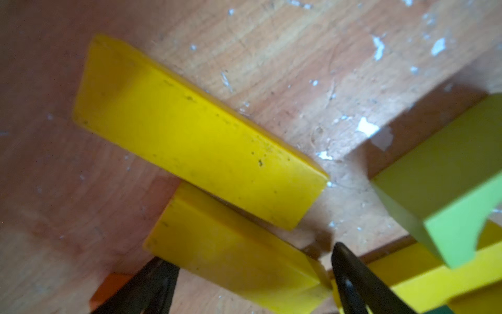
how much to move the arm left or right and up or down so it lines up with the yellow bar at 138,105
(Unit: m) left: 0.038 and up: 0.075
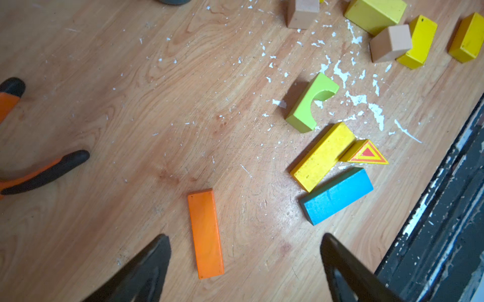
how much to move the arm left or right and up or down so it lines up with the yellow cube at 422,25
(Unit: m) right: 0.243 and up: 0.122
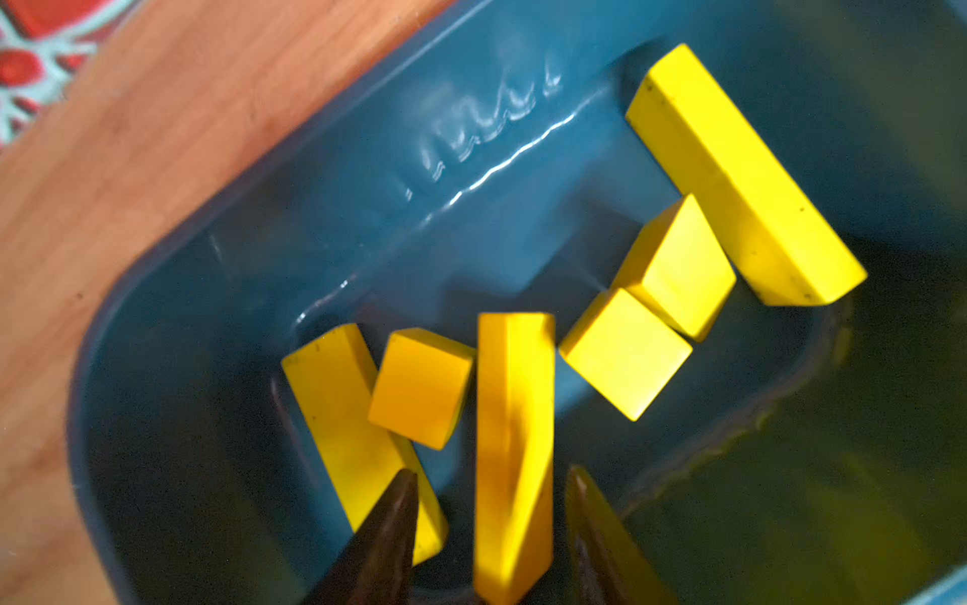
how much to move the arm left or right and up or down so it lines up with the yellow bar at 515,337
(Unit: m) right: 0.009 and up: 0.026
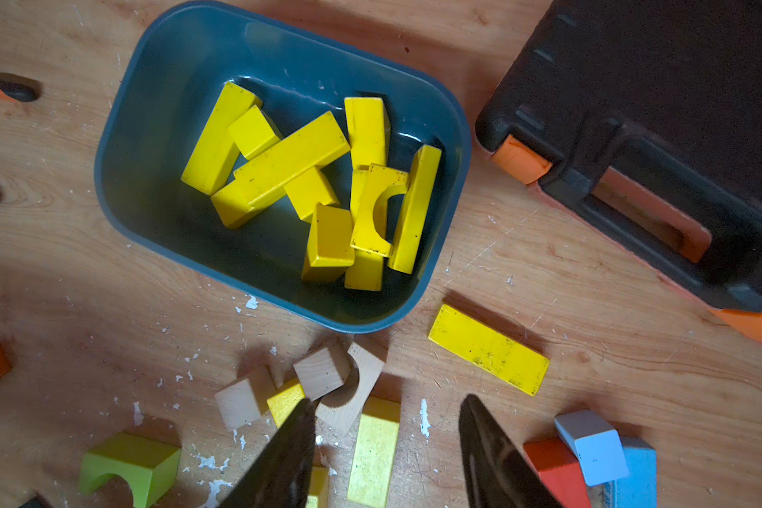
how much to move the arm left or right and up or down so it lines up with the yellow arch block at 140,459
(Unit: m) left: 0.202 and down: 0.158
